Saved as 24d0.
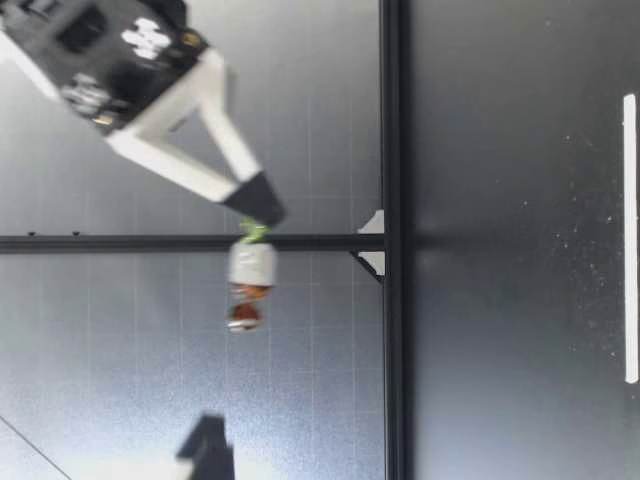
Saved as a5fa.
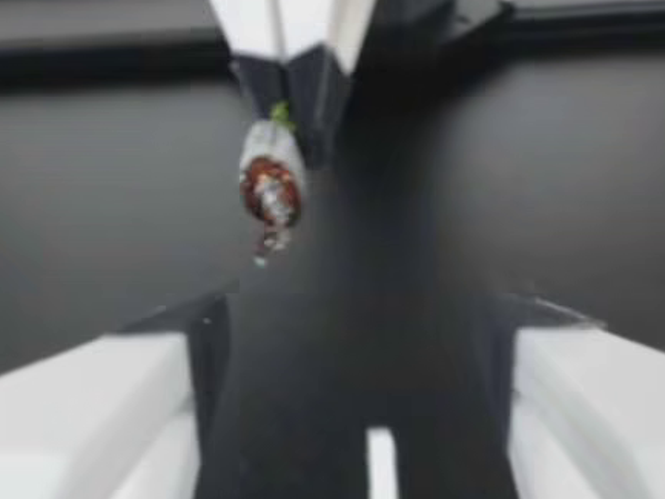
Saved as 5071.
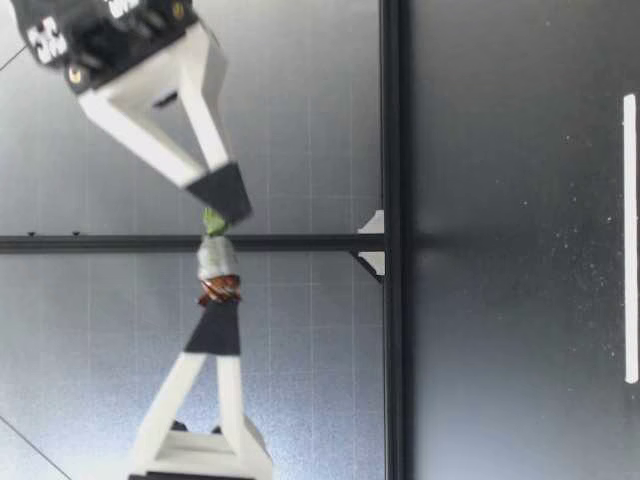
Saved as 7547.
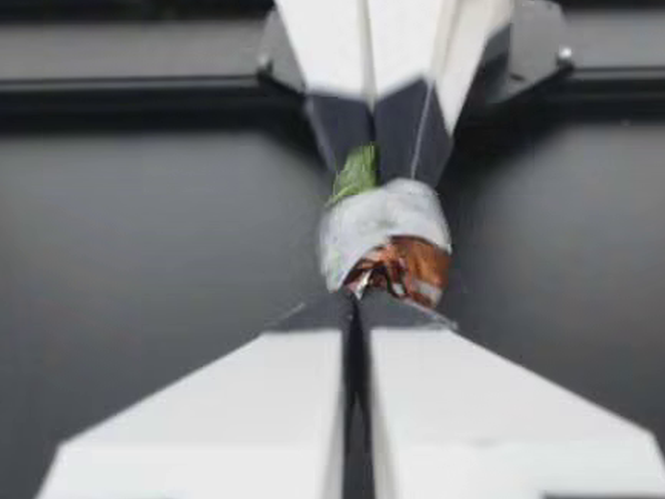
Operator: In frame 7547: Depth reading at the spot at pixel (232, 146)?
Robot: I'd estimate 23.6 inches.
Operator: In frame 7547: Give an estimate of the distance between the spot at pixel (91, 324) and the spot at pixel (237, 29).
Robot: About 12.6 inches, straight-line.
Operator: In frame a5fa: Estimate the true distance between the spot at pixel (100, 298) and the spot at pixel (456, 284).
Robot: Estimated: 7.1 inches.
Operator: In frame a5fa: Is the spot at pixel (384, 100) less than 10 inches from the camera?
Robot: nope
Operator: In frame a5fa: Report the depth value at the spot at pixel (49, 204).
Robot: Roughly 22.3 inches.
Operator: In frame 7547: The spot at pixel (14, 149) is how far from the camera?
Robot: 24.2 inches from the camera.
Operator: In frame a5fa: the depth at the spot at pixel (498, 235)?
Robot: It's 19.9 inches away.
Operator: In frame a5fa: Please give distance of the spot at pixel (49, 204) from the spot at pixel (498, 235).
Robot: Roughly 10.0 inches in a straight line.
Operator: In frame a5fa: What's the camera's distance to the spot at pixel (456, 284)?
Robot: 18.8 inches or so.
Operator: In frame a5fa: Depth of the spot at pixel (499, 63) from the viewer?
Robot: Approximately 25.2 inches.
